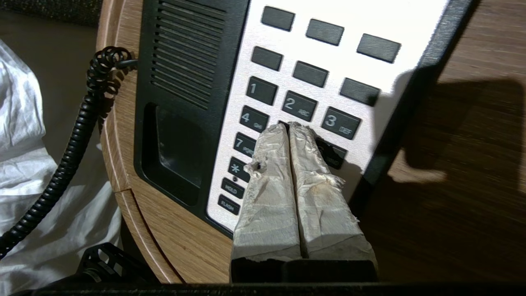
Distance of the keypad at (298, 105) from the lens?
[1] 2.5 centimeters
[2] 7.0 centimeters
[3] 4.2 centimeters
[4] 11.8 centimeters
4
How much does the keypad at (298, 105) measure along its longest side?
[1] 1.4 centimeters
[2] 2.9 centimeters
1
